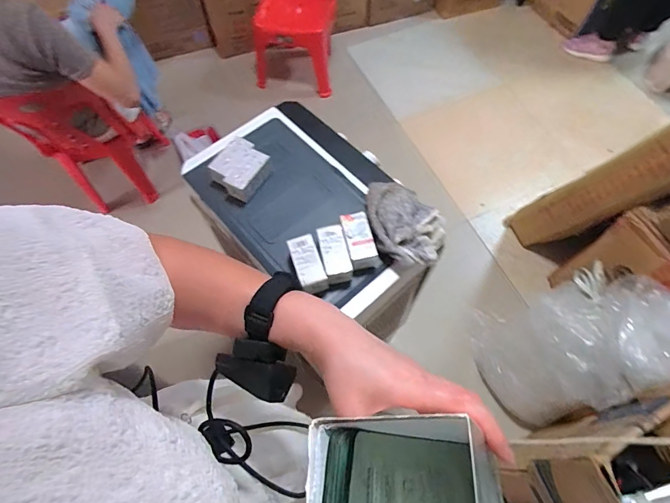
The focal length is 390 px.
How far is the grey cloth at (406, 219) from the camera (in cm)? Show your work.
Opposite edges: (401, 184), (401, 266)
Actual size ≈ 12.8 cm
Size in the image = 266 − 184 = 82 px
Distance = focal length × actual size / size in the image = 390 × 12.8 / 82 = 60.9 cm
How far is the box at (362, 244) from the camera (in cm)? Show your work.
Opposite edges: (352, 213), (368, 268)
Actual size ≈ 9.0 cm
Size in the image = √((368 − 352)² + (268 − 213)²) = 57 px
Distance = focal length × actual size / size in the image = 390 × 9.0 / 57 = 61.6 cm
